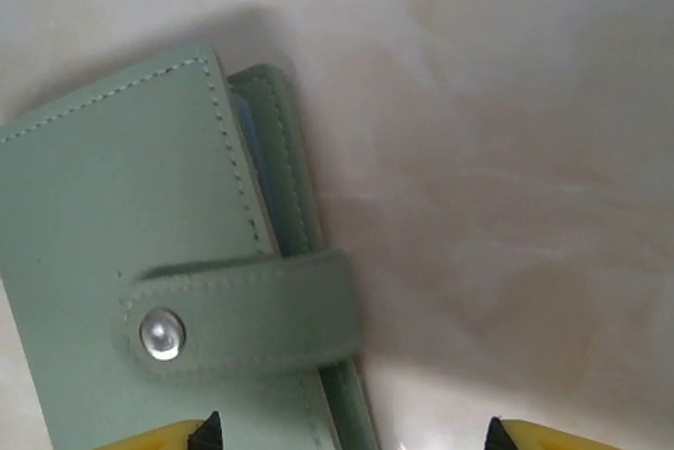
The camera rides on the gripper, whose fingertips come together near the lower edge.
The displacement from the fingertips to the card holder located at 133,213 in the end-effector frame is 4.6 cm to the left, 2.7 cm up and 3.7 cm forward.
